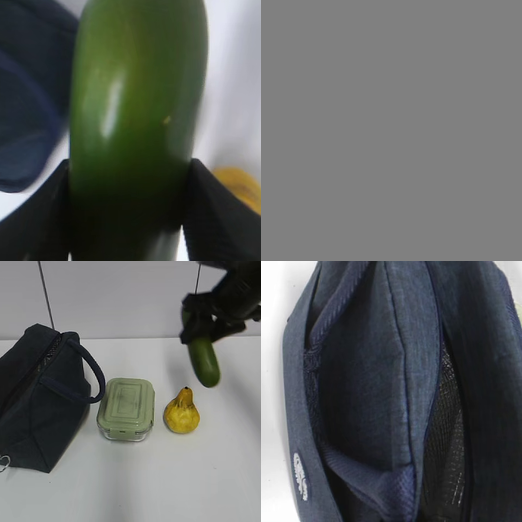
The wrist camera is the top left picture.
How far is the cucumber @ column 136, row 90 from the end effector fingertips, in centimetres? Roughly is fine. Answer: It's 5 cm.
